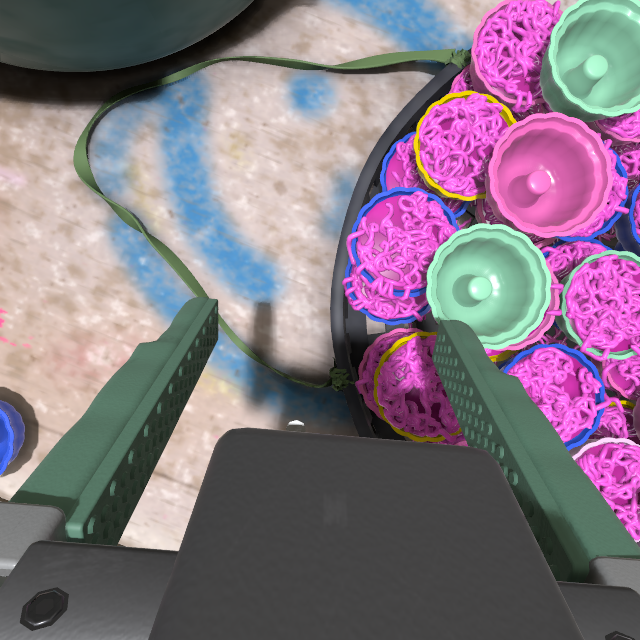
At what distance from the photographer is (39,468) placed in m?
0.083

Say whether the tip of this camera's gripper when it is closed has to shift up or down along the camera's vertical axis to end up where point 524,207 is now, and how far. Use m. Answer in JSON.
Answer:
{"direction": "up", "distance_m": 0.063}

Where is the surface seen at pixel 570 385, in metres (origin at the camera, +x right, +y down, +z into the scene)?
(0.136, 0.036, 0.245)

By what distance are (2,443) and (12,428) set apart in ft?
0.126

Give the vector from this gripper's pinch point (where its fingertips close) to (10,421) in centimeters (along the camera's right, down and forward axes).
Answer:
(-19.1, 5.8, 10.7)

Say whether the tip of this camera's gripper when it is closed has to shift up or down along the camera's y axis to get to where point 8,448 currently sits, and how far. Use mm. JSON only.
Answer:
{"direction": "down", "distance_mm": 74}

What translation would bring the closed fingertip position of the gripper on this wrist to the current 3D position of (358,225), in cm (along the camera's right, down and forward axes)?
(1.8, -5.4, 7.4)

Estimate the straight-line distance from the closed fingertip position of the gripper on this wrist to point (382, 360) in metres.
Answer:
0.081

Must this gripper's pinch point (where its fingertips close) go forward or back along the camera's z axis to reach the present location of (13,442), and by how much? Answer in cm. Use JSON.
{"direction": "forward", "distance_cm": 10.2}

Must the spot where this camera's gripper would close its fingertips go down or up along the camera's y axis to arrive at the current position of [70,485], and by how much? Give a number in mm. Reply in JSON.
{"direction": "down", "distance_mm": 26}

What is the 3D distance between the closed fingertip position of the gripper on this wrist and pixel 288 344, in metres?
0.137

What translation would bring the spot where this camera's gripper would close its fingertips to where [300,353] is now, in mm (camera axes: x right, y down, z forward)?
(-16, 19, 134)

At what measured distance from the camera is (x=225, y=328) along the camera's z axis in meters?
0.298

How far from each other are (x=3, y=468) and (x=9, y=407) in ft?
0.122

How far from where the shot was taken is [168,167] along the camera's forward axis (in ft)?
0.991

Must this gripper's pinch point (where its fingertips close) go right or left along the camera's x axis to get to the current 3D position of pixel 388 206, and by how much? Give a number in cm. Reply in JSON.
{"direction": "right", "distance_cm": 3.4}

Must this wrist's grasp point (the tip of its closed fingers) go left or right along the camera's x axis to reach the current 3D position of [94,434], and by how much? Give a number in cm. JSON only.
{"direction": "left", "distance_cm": 4.9}

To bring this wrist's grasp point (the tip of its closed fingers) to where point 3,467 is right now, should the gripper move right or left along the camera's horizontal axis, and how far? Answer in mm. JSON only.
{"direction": "left", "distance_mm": 191}

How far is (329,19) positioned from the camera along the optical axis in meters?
0.306

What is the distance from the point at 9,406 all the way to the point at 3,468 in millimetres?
38
